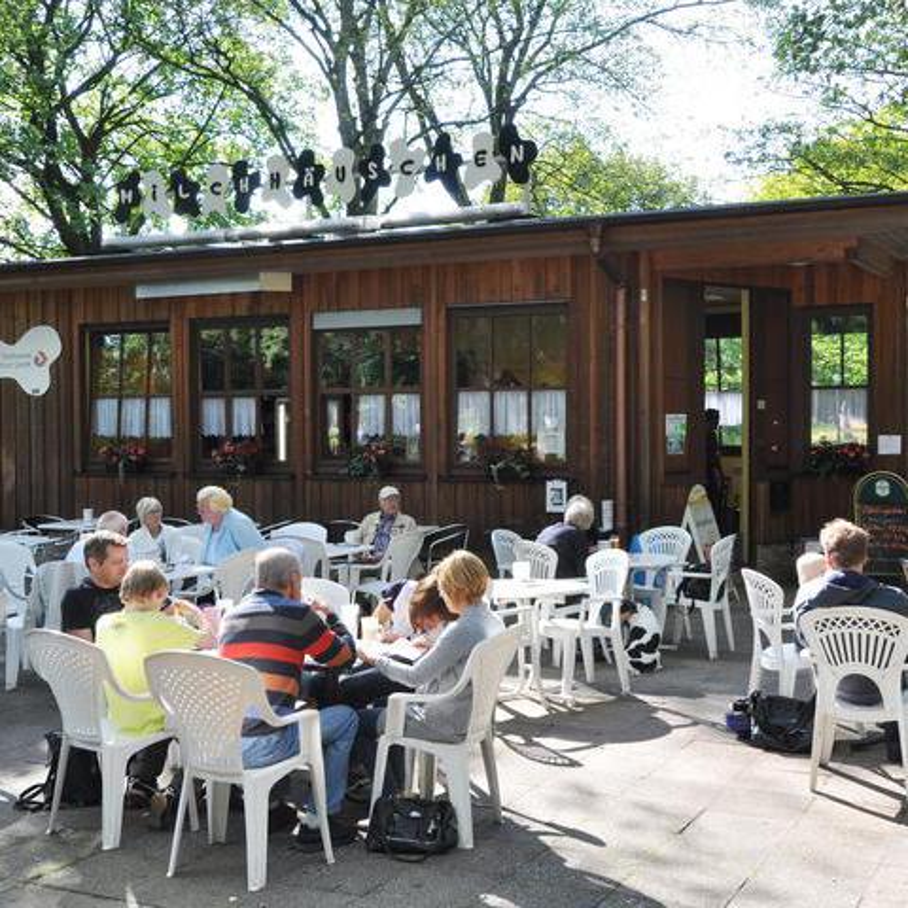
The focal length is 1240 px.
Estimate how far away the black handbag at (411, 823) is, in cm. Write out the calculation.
Opposite edges: (366, 833), (457, 832)
Physical size ≈ 33.3 cm
Size in the image = √((457 − 366)² + (833 − 832)²) = 91 px
Depth = focal length × physical size ÷ size in the image = 1240 × 33.3 ÷ 91 = 453.8 cm
